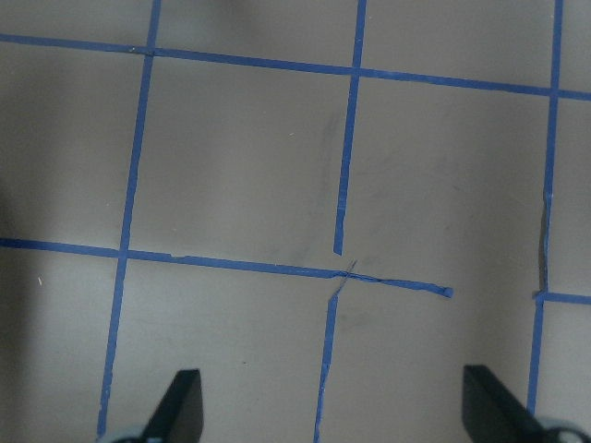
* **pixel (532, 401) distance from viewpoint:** 49.0 cm.
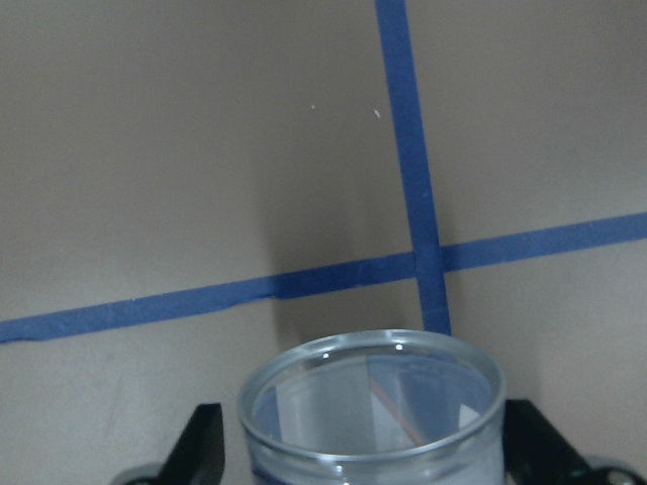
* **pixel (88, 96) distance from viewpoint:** 16.0 cm.
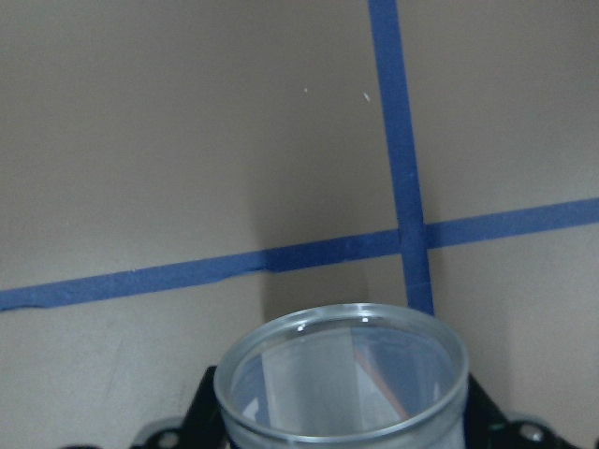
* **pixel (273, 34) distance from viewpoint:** 15.5 cm.
